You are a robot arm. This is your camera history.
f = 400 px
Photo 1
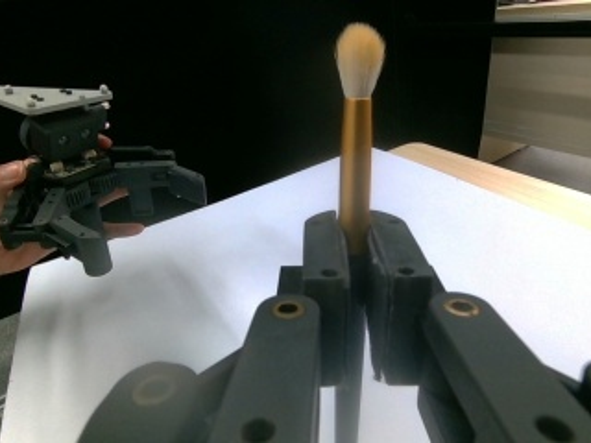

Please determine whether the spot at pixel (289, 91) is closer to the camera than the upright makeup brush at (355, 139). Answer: no
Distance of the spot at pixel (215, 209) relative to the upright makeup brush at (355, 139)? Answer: about 0.476 m
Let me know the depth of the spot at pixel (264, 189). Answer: about 0.578 m
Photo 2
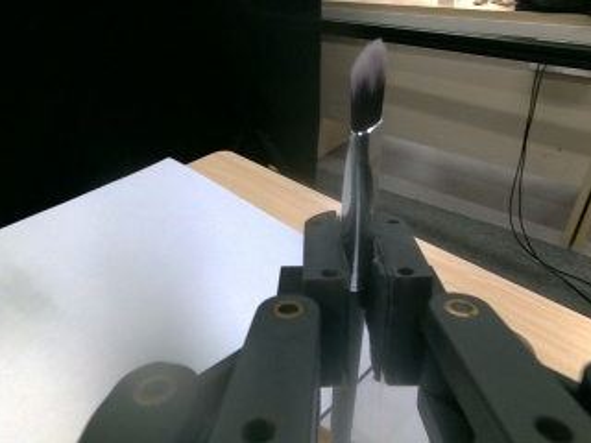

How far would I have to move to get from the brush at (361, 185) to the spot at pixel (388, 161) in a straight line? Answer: about 1.910 m
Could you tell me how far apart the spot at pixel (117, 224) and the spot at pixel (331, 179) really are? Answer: about 1.438 m
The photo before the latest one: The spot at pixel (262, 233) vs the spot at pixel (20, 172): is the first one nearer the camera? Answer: no
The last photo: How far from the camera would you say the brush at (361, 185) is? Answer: about 0.087 m
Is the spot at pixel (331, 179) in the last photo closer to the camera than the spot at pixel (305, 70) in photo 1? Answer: no
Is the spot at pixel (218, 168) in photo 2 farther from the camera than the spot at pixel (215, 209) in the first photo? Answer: yes
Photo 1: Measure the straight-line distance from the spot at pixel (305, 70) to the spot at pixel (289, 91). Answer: about 0.066 m
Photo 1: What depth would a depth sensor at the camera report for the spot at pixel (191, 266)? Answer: about 0.436 m
